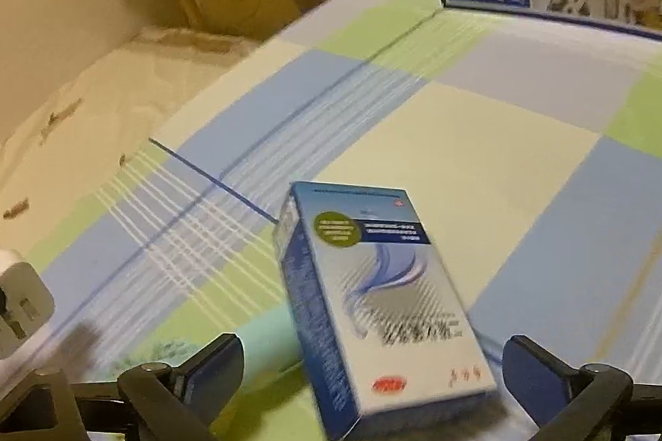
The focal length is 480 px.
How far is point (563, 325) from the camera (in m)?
0.22
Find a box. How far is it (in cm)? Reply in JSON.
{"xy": [393, 355], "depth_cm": 18.1}
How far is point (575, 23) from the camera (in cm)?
38.8
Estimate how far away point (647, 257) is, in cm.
23.4
